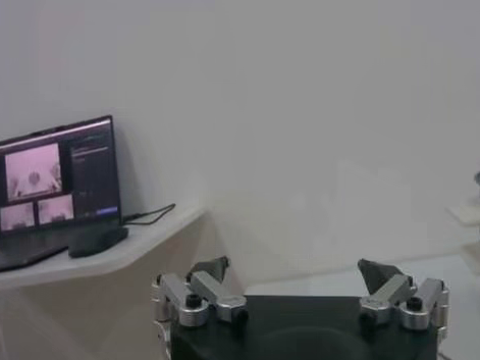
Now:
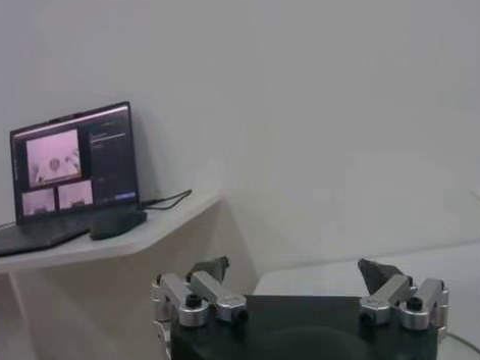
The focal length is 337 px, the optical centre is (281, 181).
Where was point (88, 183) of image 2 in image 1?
[68, 197]
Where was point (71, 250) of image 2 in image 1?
[50, 269]
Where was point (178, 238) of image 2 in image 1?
[162, 252]
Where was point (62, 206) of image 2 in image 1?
[42, 221]
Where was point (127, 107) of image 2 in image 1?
[110, 121]
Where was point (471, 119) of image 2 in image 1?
[449, 135]
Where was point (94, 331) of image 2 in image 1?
[74, 349]
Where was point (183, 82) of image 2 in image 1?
[167, 96]
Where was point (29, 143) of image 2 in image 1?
[7, 156]
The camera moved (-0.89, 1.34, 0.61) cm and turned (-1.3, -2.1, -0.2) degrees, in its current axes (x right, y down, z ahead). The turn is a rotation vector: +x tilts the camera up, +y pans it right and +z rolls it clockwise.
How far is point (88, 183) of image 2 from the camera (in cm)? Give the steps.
Match in image 1: (68, 197)
Lens distortion: small
Without the rotation = (68, 197) rotated by (1.3, 2.1, 0.2) degrees = (85, 188)
Parallax in y = 188 - 183 = 5 px, too small to triangulate
Estimated depth ≈ 81.1 cm
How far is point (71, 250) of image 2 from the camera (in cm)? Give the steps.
Match in image 1: (50, 269)
Lens distortion: small
Without the rotation = (50, 269) rotated by (1.3, 2.1, 0.2) degrees = (69, 258)
Parallax in y = 258 - 250 = 8 px, too small to triangulate
Estimated depth ≈ 51.1 cm
